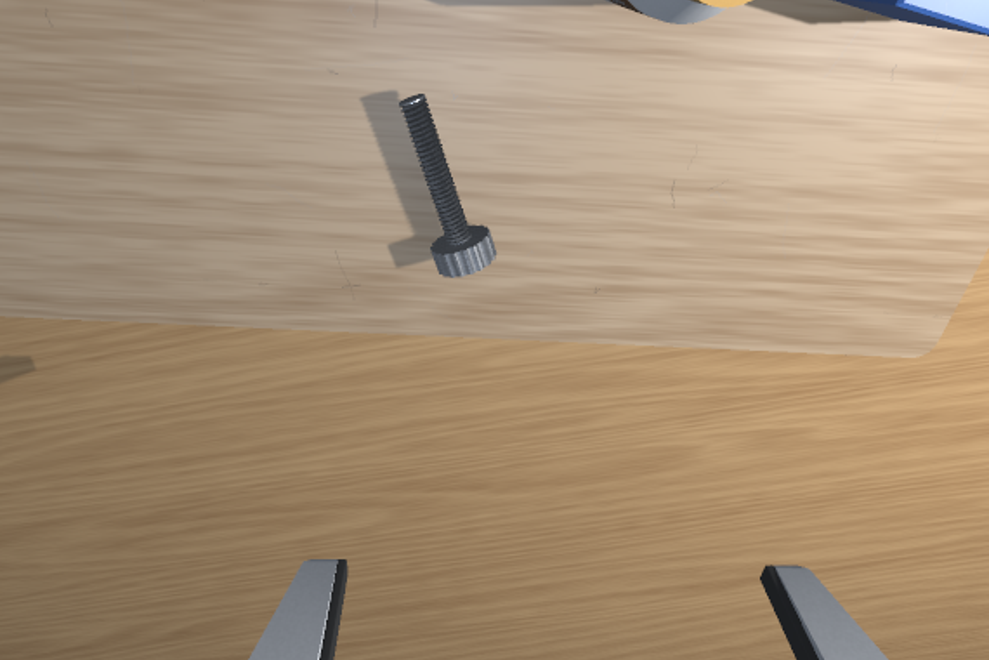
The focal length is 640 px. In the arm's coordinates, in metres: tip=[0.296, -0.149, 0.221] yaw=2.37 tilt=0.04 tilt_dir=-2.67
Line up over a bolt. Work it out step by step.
Bolt: at (458, 240)
Where the gripper would land: (495, 220)
Error right in the image ≈ -0.017 m
Error up in the image ≈ -0.003 m
Image right, in the arm's axes = (cos(yaw), sin(yaw)) = (cos(2.37), sin(2.37)) = (-0.717, 0.697)
Image up, in the arm's axes = (-sin(yaw), cos(yaw)) = (-0.697, -0.717)
Move = error right * image right + error up * image up = -0.017 * (-0.717, 0.697) + (-0.003) * (-0.697, -0.717) = (0.014, -0.010) m
Goal = tip + move = (0.296, -0.149) + (0.014, -0.010) = (0.310, -0.159) m
Length of the move = sqrt(0.014^2 + (-0.010)^2) = 0.017 m
Lined up to begin with (within 0.02 m)? 0.017 < 0.02, so yes
